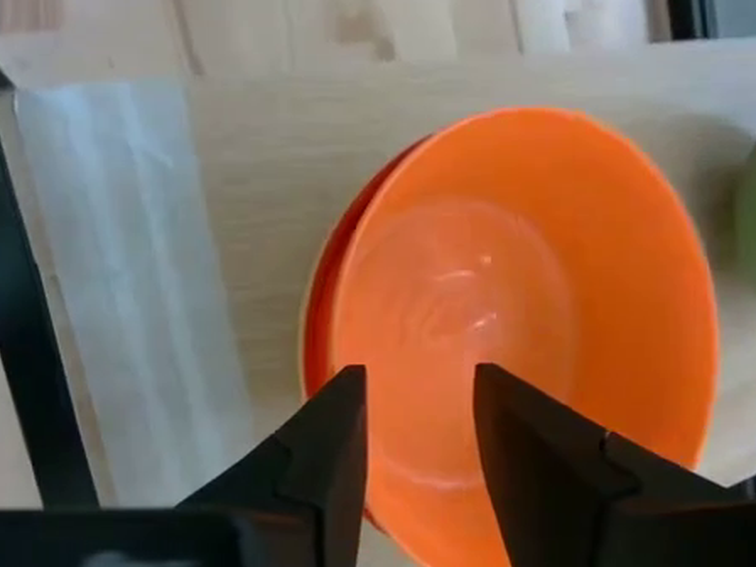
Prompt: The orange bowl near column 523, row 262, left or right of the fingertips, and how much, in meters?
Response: Roughly 0.035 m right.

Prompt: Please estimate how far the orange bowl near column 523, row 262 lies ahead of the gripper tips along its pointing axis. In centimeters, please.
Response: The orange bowl near column 523, row 262 is 7.4 cm ahead.

